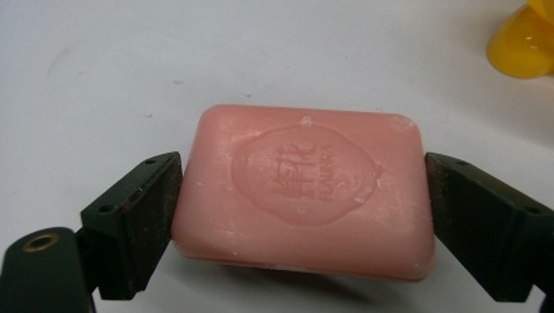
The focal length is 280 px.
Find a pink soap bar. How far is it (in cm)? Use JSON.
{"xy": [303, 189], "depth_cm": 8.4}
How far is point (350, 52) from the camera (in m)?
0.143
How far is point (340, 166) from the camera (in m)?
0.077
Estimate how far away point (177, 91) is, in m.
0.137
